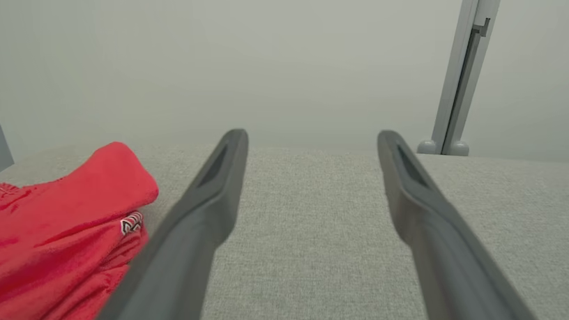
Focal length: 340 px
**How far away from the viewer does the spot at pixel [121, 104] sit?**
about 29.7 inches

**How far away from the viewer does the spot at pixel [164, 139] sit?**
about 31.0 inches

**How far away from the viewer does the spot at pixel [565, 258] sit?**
about 10.4 inches

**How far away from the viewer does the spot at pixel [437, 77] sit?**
about 25.1 inches

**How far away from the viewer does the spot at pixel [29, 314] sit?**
about 8.7 inches

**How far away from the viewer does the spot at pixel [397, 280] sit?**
about 10.0 inches

